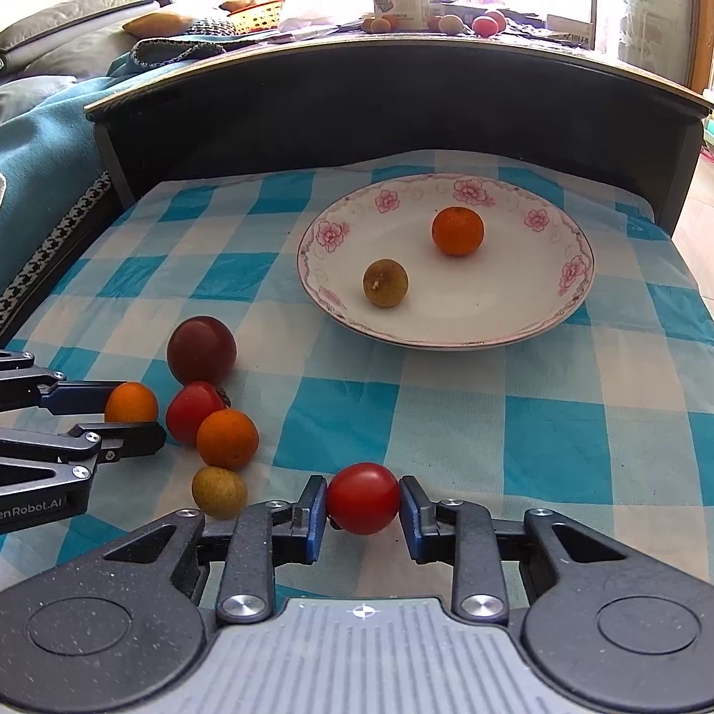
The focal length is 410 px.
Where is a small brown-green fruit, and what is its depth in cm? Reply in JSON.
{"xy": [385, 283], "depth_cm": 23.1}
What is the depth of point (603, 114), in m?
0.241
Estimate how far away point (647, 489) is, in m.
0.162
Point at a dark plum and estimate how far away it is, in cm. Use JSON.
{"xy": [201, 349], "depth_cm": 20.9}
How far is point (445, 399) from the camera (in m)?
0.210
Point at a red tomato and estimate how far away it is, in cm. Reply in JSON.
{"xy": [363, 497], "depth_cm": 13.3}
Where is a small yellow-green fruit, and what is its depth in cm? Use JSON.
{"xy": [219, 490], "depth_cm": 17.1}
